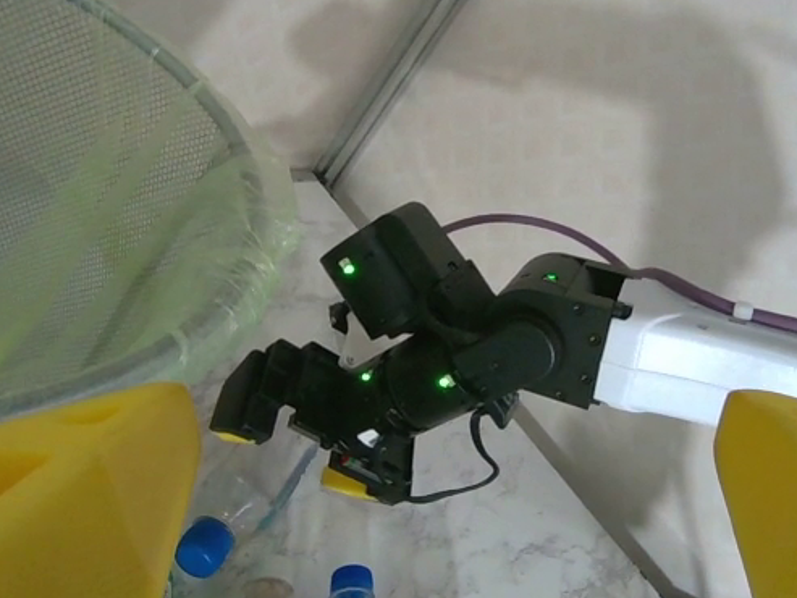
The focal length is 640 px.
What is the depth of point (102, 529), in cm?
7.2
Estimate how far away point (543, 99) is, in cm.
76.2
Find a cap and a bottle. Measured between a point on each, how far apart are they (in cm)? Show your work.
Cap: pixel (206, 543), depth: about 39.3 cm
Bottle: pixel (353, 579), depth: about 43.7 cm
Gap across the image: about 9.8 cm
Depth gap = 43.7 - 39.3 = 4.4 cm
Straight-line distance = sqrt(gap across the image^2 + depth gap^2) = sqrt(9.8^2 + 4.4^2) = 10.7 cm
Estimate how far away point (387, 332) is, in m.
0.364
